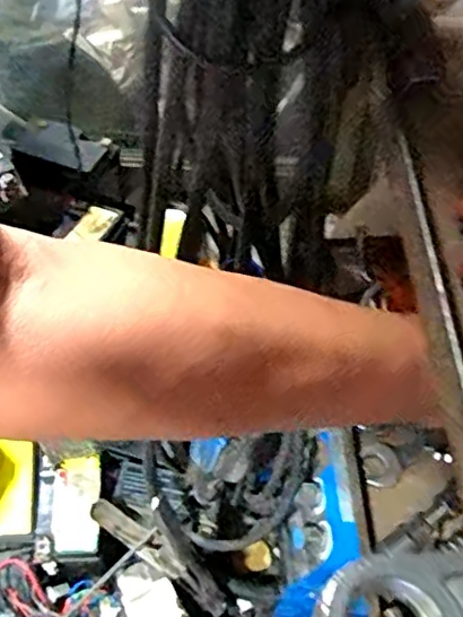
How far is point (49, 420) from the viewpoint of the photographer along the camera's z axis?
0.26m

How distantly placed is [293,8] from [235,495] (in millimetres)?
509

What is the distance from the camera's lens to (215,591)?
0.62 metres

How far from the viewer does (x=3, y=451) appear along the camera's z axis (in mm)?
675

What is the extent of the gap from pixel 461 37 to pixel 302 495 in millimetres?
370

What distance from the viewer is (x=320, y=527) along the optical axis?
0.55 meters

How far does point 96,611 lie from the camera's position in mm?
597

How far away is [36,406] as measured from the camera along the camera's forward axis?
25.1 cm

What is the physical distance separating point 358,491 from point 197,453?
190 mm

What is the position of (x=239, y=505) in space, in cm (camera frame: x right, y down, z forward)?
(0.9, 22.1, 72.3)

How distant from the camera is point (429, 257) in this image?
0.893 feet

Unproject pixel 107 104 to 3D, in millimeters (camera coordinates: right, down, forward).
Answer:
(-205, -330, 1089)

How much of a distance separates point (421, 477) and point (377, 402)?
146 millimetres

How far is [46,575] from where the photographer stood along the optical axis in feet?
2.00

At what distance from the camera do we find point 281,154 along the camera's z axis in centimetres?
39.1

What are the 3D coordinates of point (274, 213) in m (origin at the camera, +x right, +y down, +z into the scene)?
(0.025, -0.057, 0.409)
